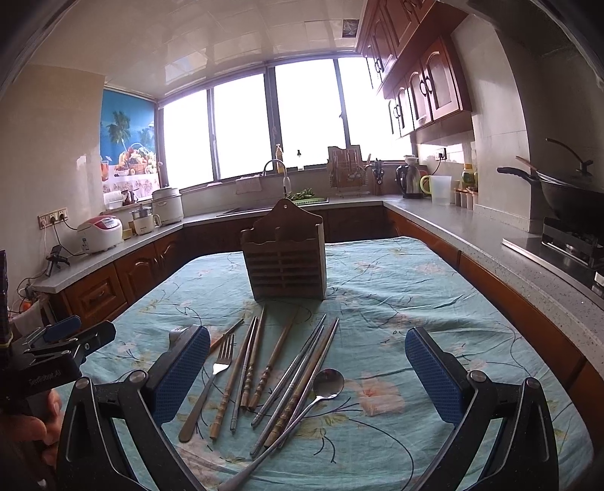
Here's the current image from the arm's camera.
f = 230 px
If a pointer landed on the spoon located at 328,384 when it was meant for the fork located at 225,355, which direction would correct it, right or left?
Left
Would pushing the fork located at 225,355 away from the spoon located at 328,384 send it rightward in this image?
No
Under the convention that brightness falls off with distance from the lens in a depth image, which object shows up more dimly, the wooden chopstick located at 214,428 or the fork located at 225,355?
The fork
Moving the wooden chopstick located at 214,428 and the fork located at 225,355 only sideways so that one eclipses the other as seen from the camera, which does the eclipsing, the fork located at 225,355 or the wooden chopstick located at 214,428?
The wooden chopstick
